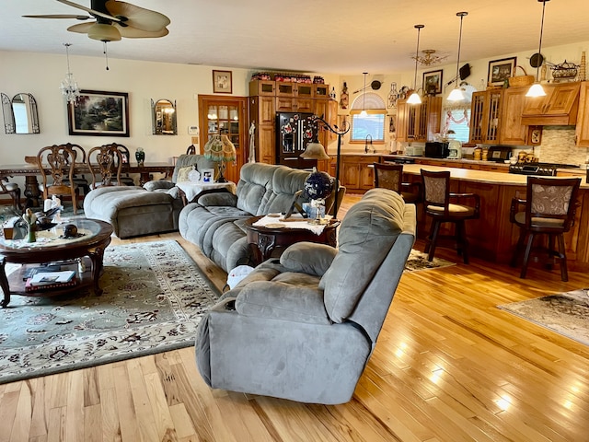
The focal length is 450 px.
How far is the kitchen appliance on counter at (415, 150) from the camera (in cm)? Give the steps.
Edge pixels: (404, 150), (423, 151)
Physical size ≈ 38.1 cm
Size in the image = √((423 - 404)² + (151 - 150)²) = 19 px
Distance = focal length × physical size / size in the image = 450 × 38.1 / 19 = 902.4 cm
